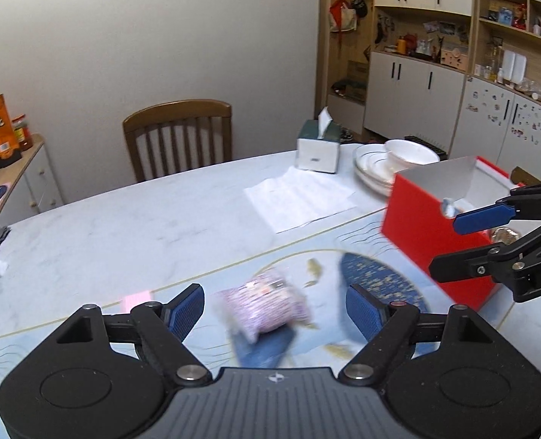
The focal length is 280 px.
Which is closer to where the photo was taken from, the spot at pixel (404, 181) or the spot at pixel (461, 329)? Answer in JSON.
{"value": "spot at pixel (461, 329)"}

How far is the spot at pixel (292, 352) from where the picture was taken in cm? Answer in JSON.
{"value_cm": 27.5}

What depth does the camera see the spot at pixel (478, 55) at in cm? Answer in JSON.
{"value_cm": 139.0}

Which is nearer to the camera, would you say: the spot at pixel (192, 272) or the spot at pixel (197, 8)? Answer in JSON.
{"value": "spot at pixel (192, 272)"}

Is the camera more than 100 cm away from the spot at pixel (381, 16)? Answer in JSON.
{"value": true}

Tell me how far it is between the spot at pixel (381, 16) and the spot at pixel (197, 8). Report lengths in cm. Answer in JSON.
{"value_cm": 205.7}

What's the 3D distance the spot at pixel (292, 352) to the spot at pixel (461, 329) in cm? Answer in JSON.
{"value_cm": 23.1}

